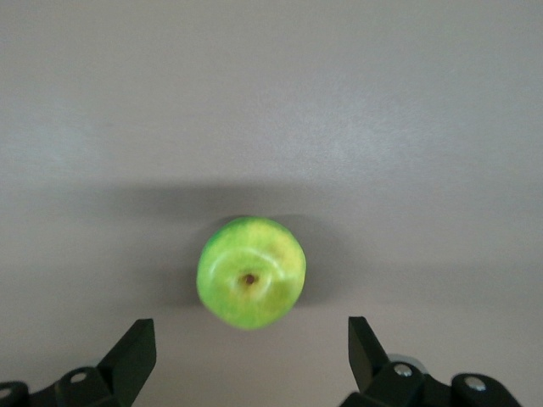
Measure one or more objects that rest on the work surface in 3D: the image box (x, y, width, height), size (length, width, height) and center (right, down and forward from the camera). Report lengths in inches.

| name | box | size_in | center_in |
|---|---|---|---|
| green apple | [197, 216, 109, 114] | [2.9, 2.9, 2.3] | [-0.5, 1.8, 10.0] |

